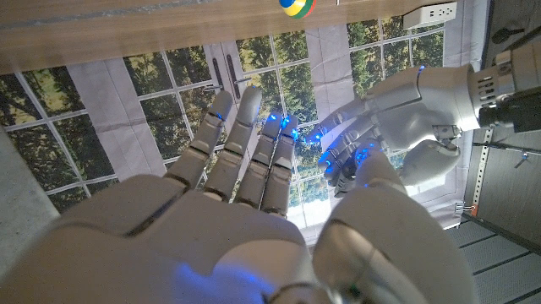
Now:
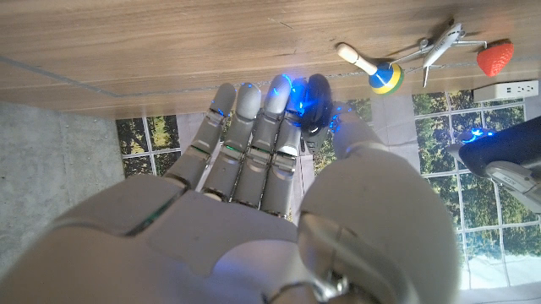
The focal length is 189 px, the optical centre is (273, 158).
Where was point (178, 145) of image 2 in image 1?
[83, 106]
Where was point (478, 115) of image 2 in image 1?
[407, 43]
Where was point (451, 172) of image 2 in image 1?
hidden
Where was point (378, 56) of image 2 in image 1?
out of view
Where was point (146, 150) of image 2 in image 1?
[39, 118]
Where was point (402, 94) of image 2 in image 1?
[337, 23]
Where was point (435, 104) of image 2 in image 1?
[369, 33]
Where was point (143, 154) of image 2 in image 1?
[35, 122]
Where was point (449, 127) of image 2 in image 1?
[380, 58]
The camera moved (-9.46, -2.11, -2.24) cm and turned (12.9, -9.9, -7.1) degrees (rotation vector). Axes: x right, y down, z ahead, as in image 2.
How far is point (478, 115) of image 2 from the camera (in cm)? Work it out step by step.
Same point in image 1: (407, 43)
Lens distortion: small, but non-square pixels can throw off triangulation
Estimated depth ≈ 67.6 cm
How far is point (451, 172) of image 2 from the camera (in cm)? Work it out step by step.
Same point in image 1: hidden, so can't triangulate
Estimated depth ≈ 67.0 cm
